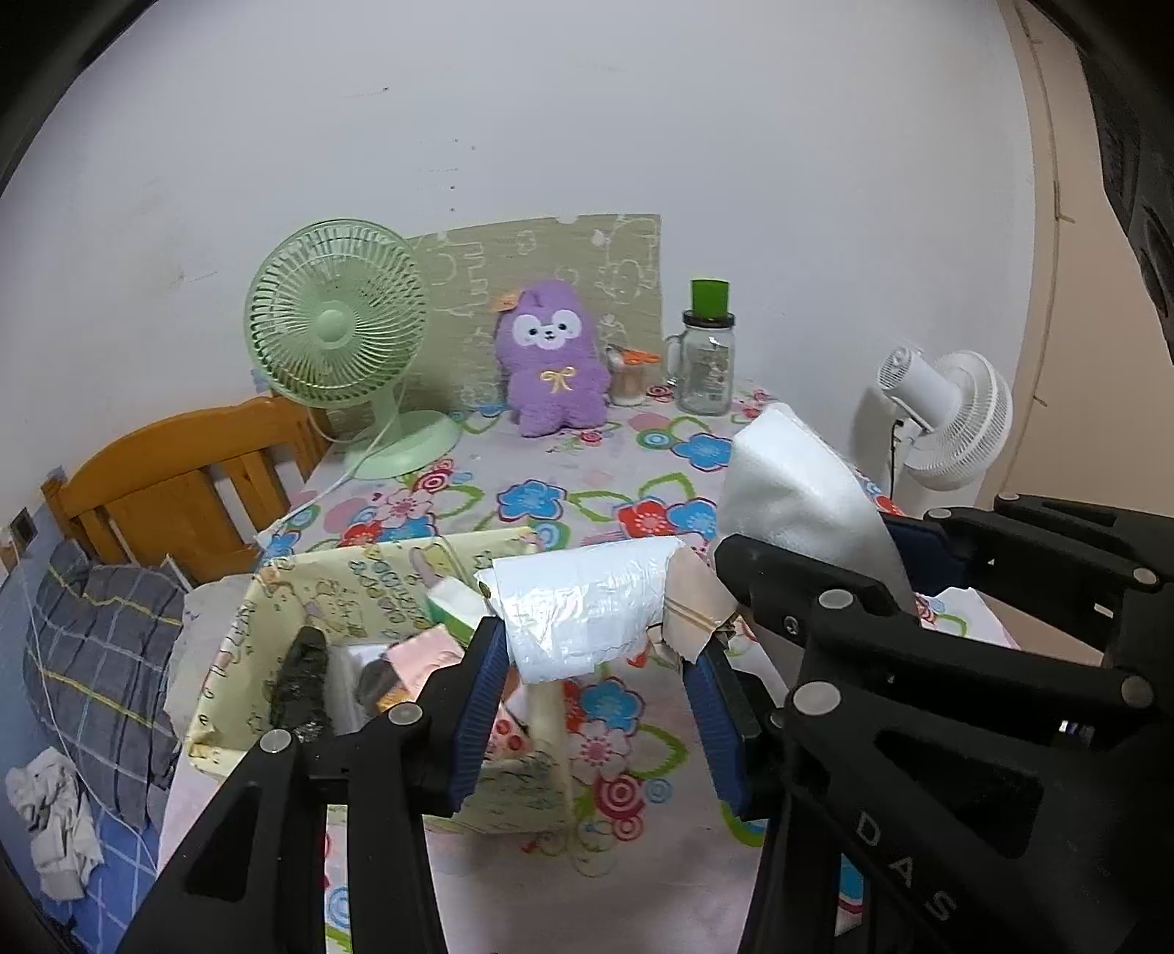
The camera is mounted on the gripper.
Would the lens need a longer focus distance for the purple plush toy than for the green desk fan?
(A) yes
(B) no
(A) yes
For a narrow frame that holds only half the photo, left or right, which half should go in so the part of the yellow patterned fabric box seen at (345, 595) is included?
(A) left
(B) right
(A) left
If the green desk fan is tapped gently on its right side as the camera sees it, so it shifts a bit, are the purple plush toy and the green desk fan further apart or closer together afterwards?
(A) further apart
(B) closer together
(A) further apart
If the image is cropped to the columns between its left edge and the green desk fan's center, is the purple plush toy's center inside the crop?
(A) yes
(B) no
(B) no
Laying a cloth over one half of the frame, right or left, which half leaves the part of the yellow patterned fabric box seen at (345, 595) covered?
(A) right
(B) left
(B) left
